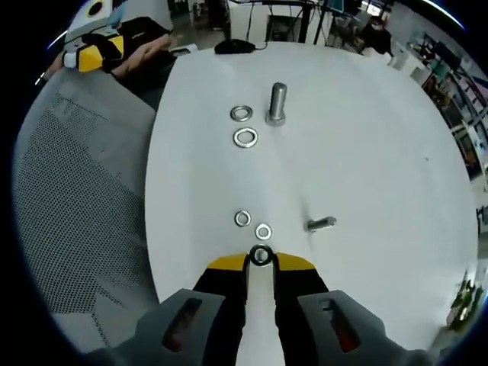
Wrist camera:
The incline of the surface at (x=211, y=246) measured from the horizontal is 0°.
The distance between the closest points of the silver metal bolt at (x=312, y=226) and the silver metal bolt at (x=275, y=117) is 144 millimetres.
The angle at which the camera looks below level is 70°.
